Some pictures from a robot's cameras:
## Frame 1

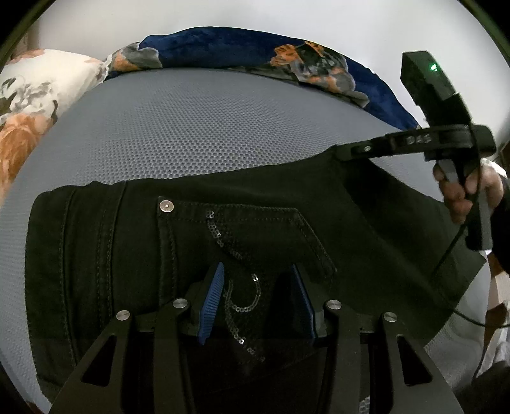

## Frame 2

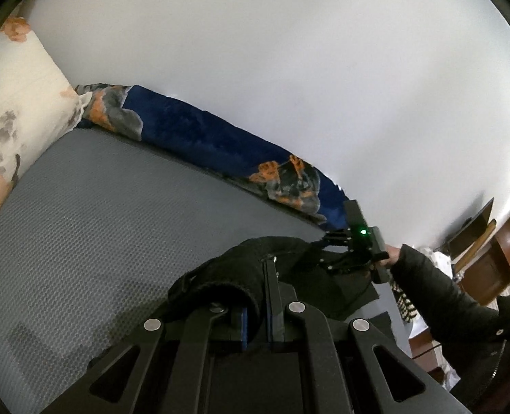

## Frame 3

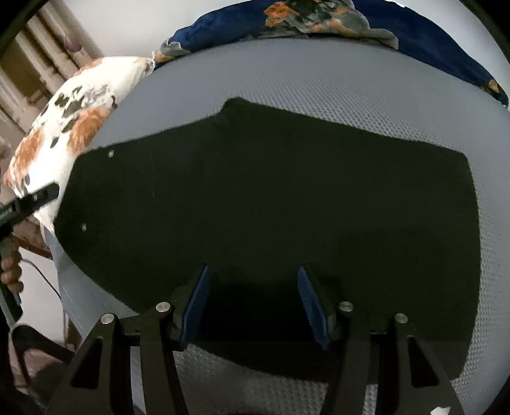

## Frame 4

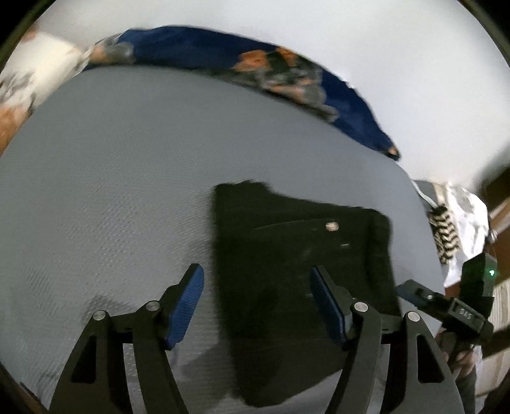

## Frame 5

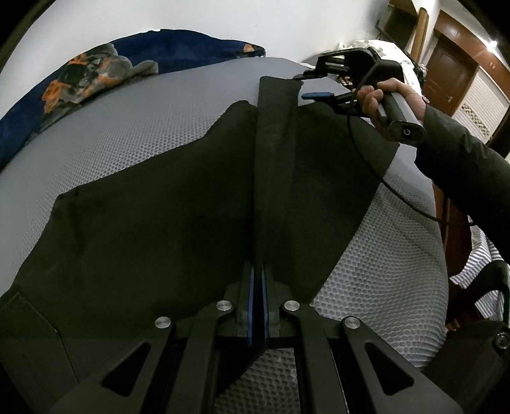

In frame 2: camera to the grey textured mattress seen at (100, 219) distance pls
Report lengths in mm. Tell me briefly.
228 mm from the camera.
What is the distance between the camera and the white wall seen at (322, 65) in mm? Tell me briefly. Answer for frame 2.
It's 385 mm away.
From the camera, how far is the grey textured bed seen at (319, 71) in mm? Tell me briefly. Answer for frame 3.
The camera is 224 mm from the grey textured bed seen at (319, 71).
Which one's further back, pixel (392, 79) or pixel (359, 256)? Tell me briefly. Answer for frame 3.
Pixel (392, 79) is deeper.
